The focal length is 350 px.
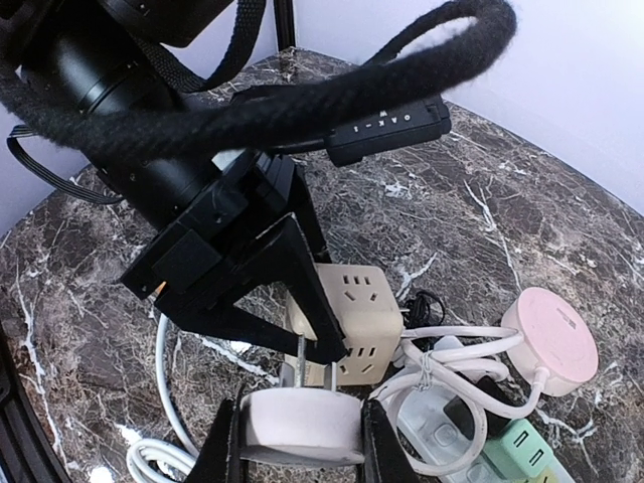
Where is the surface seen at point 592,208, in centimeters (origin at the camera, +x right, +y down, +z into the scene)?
(38.9, -4.6, 36.9)

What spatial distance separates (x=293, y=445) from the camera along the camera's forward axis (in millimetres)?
69

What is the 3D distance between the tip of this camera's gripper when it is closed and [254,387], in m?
0.193

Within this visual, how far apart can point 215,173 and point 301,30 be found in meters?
0.679

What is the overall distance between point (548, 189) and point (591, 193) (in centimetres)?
8.5

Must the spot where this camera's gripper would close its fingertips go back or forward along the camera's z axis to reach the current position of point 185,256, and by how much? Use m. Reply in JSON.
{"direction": "forward", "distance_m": 0.025}

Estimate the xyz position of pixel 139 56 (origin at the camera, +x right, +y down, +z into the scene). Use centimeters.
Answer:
(-7.0, -7.5, 11.4)

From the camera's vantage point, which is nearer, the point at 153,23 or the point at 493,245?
the point at 153,23

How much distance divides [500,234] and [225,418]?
36.1 cm

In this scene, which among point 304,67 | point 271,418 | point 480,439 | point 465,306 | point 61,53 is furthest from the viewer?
point 304,67

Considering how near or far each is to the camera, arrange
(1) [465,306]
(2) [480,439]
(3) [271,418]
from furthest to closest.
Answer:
(1) [465,306] → (2) [480,439] → (3) [271,418]

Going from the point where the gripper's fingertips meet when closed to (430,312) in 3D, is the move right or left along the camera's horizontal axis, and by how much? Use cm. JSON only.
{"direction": "right", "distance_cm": 10.8}

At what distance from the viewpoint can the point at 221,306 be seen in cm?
14.1

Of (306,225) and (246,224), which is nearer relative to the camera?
(246,224)

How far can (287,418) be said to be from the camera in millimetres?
73

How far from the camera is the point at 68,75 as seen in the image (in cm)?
10.1

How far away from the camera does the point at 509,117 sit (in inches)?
18.78

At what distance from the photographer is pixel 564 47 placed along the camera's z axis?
34.2 centimetres

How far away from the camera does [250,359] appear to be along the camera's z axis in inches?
11.08

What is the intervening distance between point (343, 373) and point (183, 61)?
23.38 inches

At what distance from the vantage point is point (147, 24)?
99 millimetres

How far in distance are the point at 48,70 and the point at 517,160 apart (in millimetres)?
517

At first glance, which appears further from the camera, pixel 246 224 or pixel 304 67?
pixel 304 67

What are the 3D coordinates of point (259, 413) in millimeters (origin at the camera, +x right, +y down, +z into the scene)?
(-13, 42, 76)

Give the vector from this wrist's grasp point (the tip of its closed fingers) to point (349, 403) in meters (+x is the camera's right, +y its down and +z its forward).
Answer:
(0.009, -0.012, -0.015)

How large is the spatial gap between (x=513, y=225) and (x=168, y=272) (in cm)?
37.3

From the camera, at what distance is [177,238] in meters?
0.115
